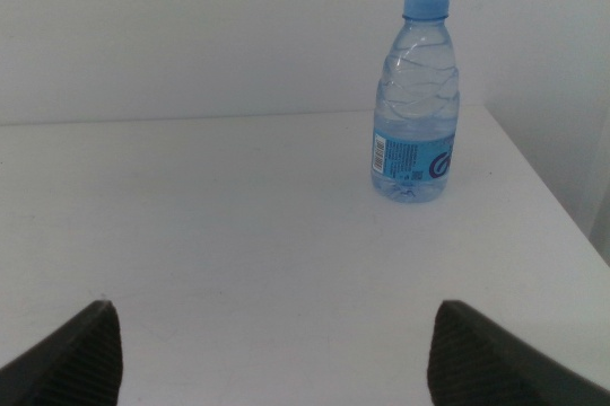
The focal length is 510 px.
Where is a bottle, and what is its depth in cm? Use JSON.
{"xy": [418, 89], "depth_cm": 39.2}
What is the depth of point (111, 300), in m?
0.360
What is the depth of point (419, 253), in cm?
38.2
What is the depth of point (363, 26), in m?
0.568
